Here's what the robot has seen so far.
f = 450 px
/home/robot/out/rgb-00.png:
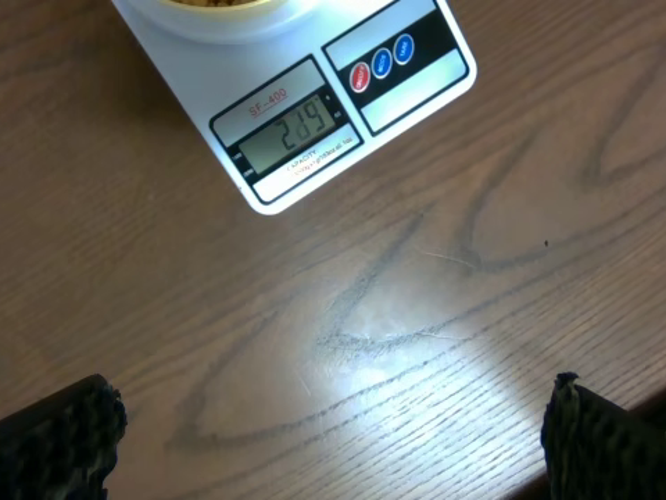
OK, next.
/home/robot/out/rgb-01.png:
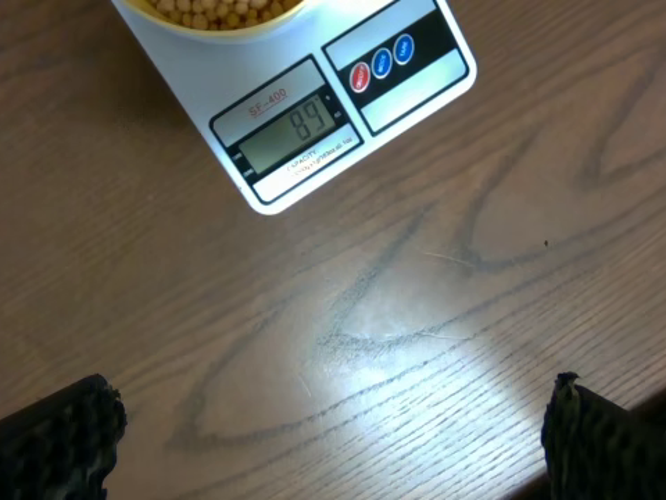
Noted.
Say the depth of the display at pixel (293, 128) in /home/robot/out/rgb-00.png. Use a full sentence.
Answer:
The display at pixel (293, 128) in /home/robot/out/rgb-00.png is at a depth of 24.8 centimetres.
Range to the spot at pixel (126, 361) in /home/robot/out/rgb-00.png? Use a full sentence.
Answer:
The spot at pixel (126, 361) in /home/robot/out/rgb-00.png appears at a camera distance of 27.4 centimetres.
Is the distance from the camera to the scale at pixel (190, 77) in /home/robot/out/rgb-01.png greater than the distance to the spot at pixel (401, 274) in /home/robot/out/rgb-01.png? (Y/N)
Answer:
N.
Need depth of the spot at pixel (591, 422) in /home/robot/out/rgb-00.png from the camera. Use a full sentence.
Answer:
The camera sees the spot at pixel (591, 422) in /home/robot/out/rgb-00.png at a depth of 7.9 centimetres.
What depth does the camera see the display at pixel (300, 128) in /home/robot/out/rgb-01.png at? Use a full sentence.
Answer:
From the lens, the display at pixel (300, 128) in /home/robot/out/rgb-01.png is about 24.8 centimetres away.
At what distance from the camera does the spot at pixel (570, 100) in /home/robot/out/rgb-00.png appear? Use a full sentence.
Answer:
The picture puts the spot at pixel (570, 100) in /home/robot/out/rgb-00.png at a depth of 27.5 centimetres.
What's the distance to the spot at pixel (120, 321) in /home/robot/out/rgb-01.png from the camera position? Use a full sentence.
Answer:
The distance from the camera to the spot at pixel (120, 321) in /home/robot/out/rgb-01.png is 27.1 centimetres.
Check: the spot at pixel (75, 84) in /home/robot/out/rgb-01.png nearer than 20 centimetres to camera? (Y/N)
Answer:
N.
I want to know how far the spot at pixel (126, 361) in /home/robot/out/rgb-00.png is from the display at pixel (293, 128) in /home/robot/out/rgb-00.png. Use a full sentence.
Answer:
Measured in 3D, the distance from the spot at pixel (126, 361) in /home/robot/out/rgb-00.png to the display at pixel (293, 128) in /home/robot/out/rgb-00.png is 17.2 centimetres.
